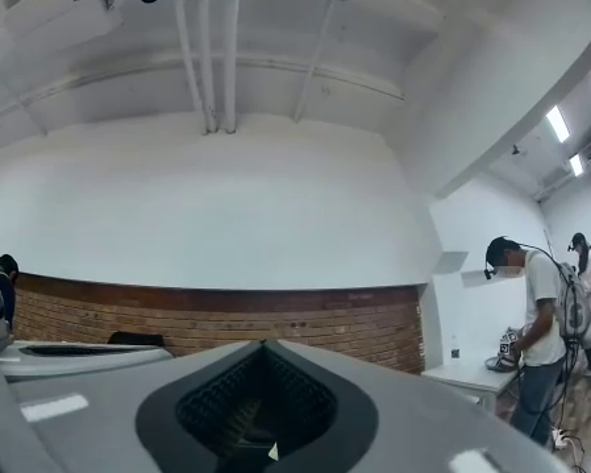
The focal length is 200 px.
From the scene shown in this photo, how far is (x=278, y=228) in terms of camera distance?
135.3 cm

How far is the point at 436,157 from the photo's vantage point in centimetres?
151.2

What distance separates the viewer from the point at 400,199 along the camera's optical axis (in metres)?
1.779

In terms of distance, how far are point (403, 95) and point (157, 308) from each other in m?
2.842

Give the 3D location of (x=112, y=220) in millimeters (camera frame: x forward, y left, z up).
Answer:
(1051, 1278, 127)

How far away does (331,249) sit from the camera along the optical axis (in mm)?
1400

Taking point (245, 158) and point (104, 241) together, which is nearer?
point (104, 241)

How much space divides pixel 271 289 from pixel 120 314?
1.059 metres

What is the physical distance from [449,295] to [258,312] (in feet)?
5.122

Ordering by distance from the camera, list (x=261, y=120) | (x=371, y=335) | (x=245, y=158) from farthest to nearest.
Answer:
(x=261, y=120) > (x=245, y=158) > (x=371, y=335)

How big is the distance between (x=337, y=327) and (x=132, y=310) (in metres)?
1.428

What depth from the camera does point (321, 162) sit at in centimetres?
168.5

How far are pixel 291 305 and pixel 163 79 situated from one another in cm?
212.4

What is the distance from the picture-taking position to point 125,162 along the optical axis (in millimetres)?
1227

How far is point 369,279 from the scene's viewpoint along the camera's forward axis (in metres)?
1.395

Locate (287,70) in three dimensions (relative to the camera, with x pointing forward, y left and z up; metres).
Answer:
(1.405, 0.026, 1.395)

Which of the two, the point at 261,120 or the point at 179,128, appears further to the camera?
the point at 261,120

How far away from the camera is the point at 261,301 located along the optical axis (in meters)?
1.263

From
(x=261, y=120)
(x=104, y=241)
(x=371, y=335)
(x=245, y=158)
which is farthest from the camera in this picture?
(x=261, y=120)

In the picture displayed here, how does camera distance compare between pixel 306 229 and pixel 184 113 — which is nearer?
pixel 306 229

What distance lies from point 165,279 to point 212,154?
3.369 feet

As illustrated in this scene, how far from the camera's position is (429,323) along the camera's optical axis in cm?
143.3

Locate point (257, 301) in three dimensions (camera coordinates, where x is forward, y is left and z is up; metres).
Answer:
(1.256, 0.248, -0.430)
